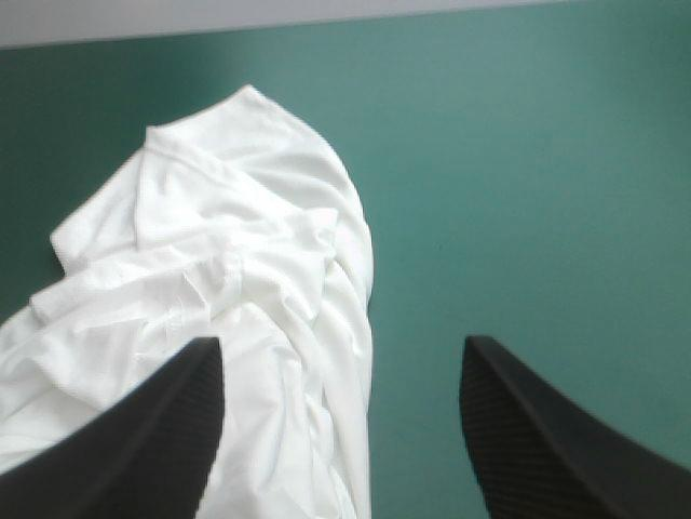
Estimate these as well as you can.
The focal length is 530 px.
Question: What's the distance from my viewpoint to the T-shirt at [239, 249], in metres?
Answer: It's 0.380 m away.

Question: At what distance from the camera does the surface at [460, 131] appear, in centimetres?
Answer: 48.6 cm, roughly.

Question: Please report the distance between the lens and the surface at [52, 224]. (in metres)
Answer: The camera is 0.410 m from the surface at [52, 224].

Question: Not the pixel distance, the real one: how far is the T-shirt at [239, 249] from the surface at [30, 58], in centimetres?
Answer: Looks like 37.8 cm.

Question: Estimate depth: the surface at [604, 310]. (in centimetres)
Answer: The camera is 35.3 cm from the surface at [604, 310].

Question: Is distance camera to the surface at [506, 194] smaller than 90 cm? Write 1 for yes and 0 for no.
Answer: 1

